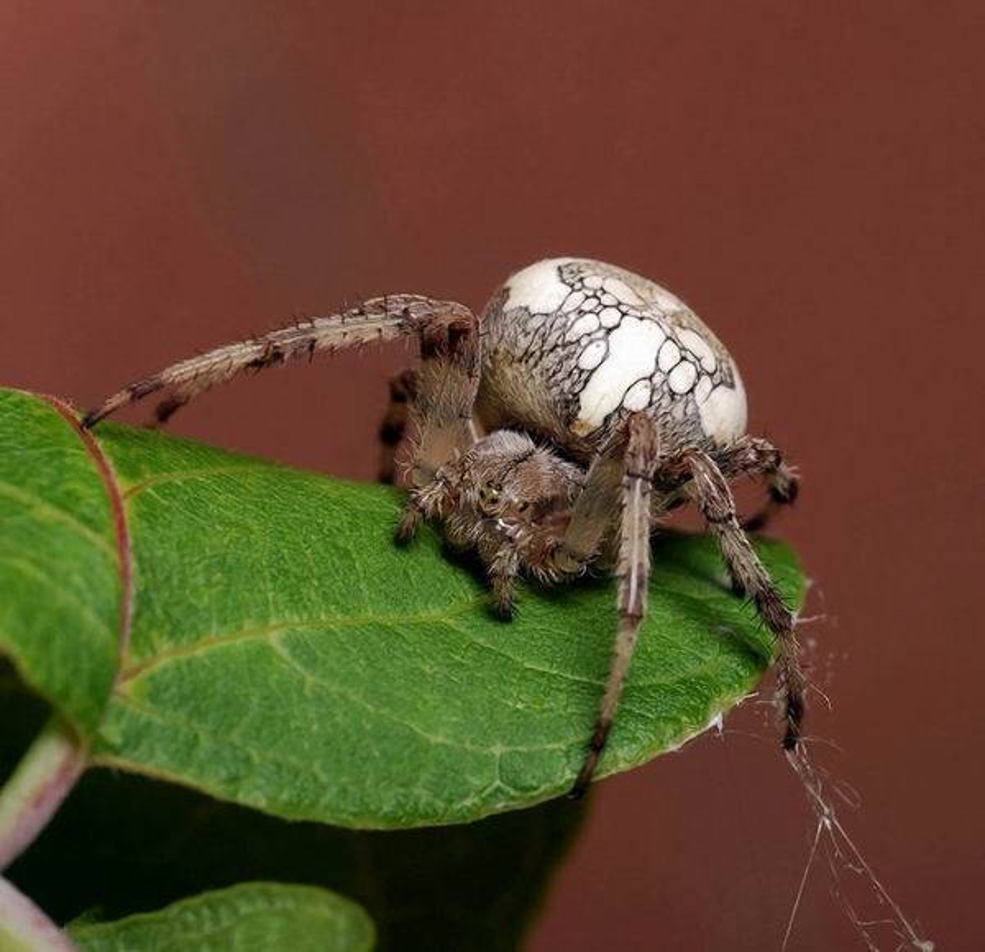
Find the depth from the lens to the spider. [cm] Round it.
Approx. 8 cm
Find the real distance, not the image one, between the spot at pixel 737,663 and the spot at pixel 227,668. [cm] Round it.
Approx. 2 cm
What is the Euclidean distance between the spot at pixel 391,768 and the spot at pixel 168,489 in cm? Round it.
Approx. 1 cm
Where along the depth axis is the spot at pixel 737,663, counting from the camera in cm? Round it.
Approx. 7 cm
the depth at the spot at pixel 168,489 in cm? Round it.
Approx. 6 cm
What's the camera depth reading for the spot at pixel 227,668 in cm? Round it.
Approx. 5 cm
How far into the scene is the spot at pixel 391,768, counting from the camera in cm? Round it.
Approx. 6 cm
